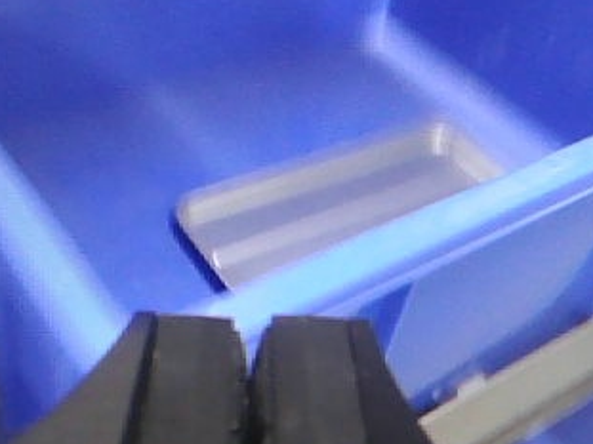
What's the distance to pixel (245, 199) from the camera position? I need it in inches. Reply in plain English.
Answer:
The camera is 23.2 inches from pixel (245, 199).
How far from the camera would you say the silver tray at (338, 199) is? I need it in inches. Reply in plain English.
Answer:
I'd say 24.0 inches.
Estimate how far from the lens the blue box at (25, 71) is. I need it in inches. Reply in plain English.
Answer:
23.0 inches or so.
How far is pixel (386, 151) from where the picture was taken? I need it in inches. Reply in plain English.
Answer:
25.9 inches from the camera.
